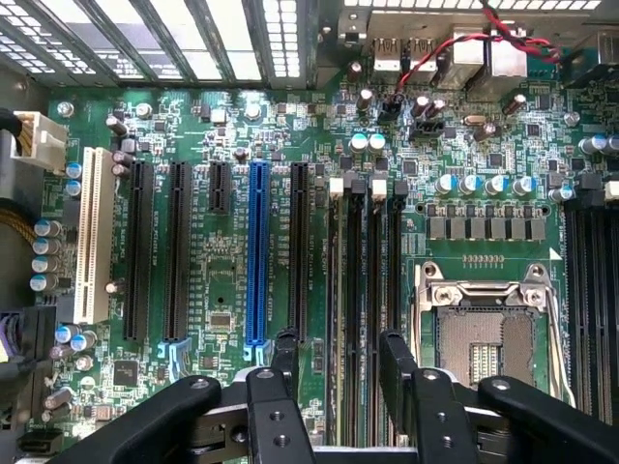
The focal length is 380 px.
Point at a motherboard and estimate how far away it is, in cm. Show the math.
Position in the image: (252, 215)
Edge pixels: (52, 256), (565, 254)
Span in pixels = sqrt((565 - 52)^2 + (256 - 254)^2) = 513 px
True span ≈ 26.6 cm
Depth = focal length * true span / span in pixels = 380 * 26.6 / 513 = 19.7 cm
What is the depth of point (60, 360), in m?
0.191
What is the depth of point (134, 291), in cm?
18.7
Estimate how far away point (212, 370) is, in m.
0.193
